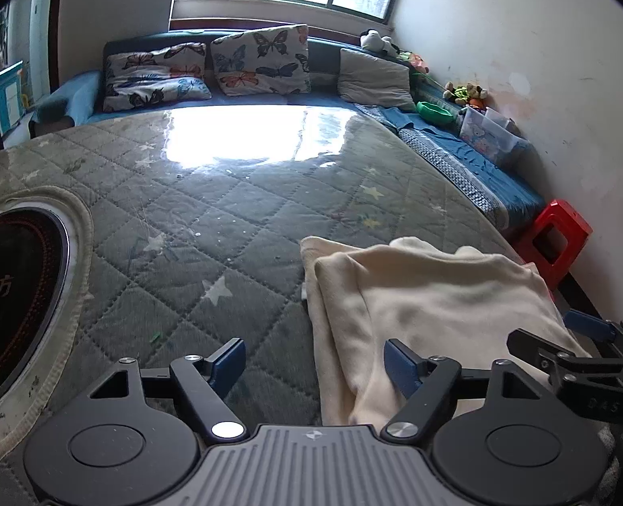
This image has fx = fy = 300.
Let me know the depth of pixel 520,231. Approx. 51.7 inches
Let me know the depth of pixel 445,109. Approx. 71.9 inches
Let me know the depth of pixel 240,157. Approx. 13.2 inches
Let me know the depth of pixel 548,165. Approx. 54.2 inches
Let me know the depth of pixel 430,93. Approx. 76.4 inches
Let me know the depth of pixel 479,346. Approx. 6.9 inches
